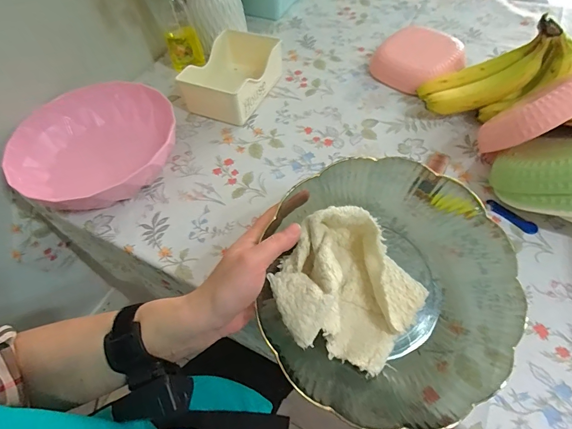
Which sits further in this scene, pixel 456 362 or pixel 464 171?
pixel 464 171

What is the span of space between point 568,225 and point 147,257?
0.513 meters

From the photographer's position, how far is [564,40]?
18.46 inches

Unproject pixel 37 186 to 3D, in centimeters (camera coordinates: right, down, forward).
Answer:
(-36.1, -4.0, 50.4)

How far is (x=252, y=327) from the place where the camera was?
48.2 cm

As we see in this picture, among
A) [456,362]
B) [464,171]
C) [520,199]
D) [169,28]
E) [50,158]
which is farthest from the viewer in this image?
[169,28]

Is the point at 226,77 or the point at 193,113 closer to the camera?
the point at 193,113

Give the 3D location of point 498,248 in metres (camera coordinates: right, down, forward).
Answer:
(0.243, 0.039, 0.414)

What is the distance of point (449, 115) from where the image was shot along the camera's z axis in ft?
1.807

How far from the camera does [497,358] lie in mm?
335

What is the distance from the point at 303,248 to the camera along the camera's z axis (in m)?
0.346

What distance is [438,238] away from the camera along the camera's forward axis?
436mm

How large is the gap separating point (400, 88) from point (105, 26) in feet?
1.740

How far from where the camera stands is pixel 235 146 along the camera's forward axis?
21.60 inches

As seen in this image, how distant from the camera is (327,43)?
69.2cm

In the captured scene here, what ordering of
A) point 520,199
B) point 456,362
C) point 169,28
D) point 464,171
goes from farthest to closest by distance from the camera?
point 169,28 → point 464,171 → point 520,199 → point 456,362

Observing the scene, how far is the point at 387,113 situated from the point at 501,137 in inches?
7.13

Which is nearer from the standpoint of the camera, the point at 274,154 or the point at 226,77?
the point at 274,154

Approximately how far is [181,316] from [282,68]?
50.6 cm

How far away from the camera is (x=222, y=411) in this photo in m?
0.526

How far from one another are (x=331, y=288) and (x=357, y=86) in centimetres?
42.0

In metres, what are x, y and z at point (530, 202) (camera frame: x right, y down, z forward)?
(0.279, -0.014, 0.415)

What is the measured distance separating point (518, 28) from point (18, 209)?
94.6 cm
